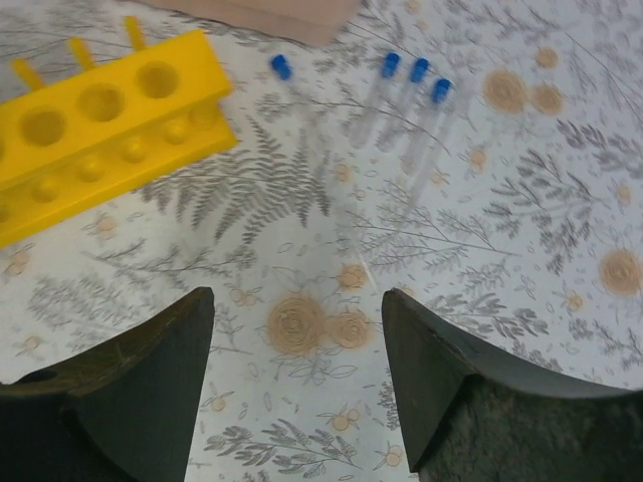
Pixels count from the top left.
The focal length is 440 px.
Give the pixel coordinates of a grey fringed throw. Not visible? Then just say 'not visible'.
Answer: not visible
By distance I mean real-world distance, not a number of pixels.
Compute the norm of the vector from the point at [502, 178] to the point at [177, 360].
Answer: around 0.333 meters
